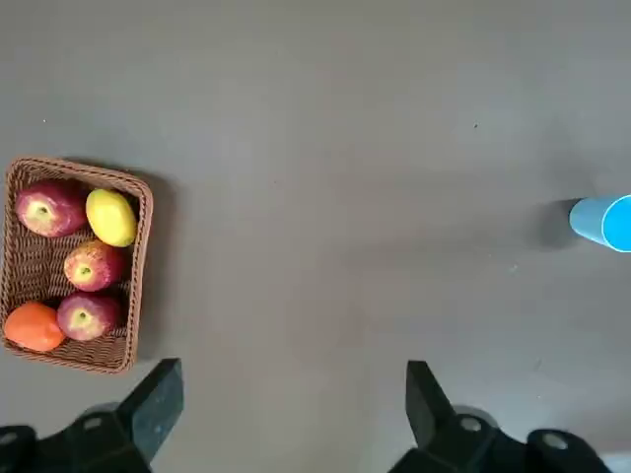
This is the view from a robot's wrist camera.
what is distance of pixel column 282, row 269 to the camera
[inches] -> 23.3 in
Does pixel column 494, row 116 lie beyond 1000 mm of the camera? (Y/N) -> N
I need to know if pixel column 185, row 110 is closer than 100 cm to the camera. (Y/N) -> Y
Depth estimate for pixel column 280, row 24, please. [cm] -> 52.5 cm
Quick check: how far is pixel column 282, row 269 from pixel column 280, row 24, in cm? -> 35.0 cm
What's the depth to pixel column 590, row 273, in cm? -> 59.4 cm
